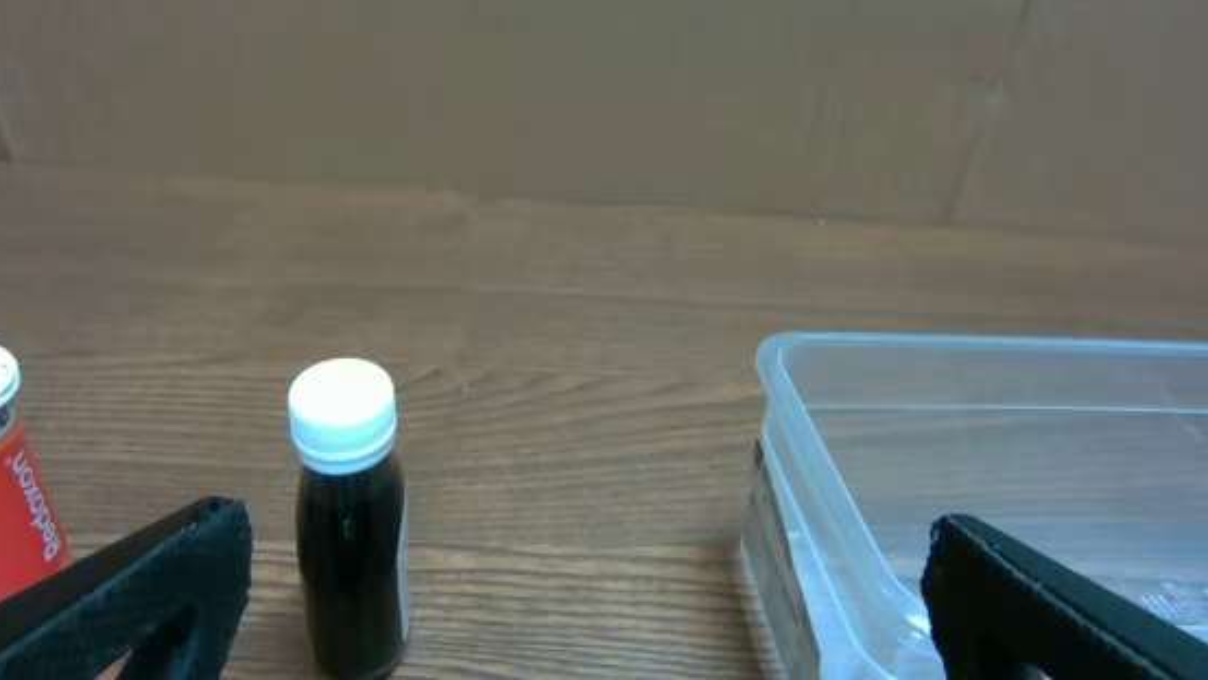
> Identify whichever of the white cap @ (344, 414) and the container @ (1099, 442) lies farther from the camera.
container
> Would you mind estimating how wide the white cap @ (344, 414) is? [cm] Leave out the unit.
2.9
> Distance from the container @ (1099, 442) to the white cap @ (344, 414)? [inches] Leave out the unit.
14.4
